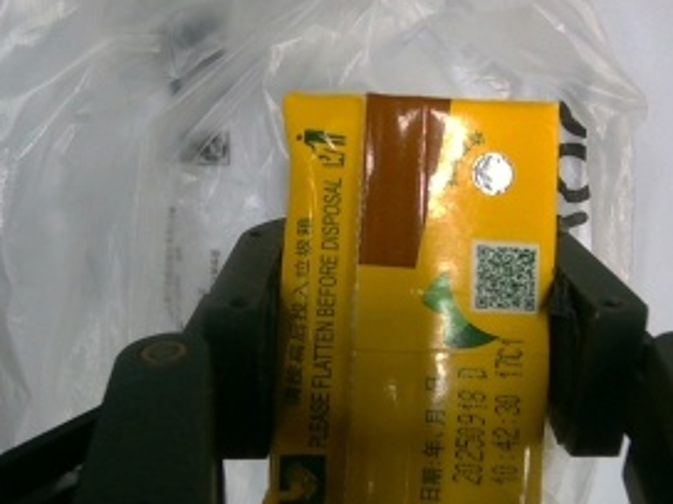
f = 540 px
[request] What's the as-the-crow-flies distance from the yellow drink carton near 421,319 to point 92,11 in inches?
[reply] Around 6 inches.
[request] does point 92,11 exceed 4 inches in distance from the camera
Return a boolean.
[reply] true
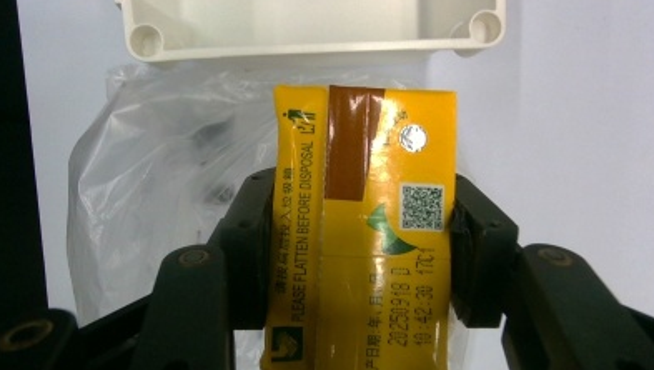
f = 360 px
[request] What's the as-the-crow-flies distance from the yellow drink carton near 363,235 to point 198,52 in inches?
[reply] Around 6 inches.
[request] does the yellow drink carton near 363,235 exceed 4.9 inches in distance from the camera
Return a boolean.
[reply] false
